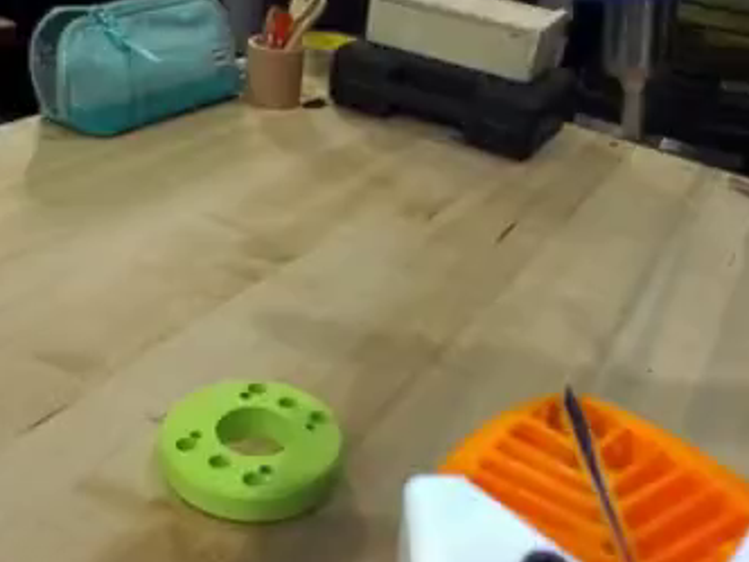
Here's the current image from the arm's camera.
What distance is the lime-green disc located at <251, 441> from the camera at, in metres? approximately 0.423 m
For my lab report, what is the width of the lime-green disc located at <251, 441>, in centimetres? approximately 8.6 cm
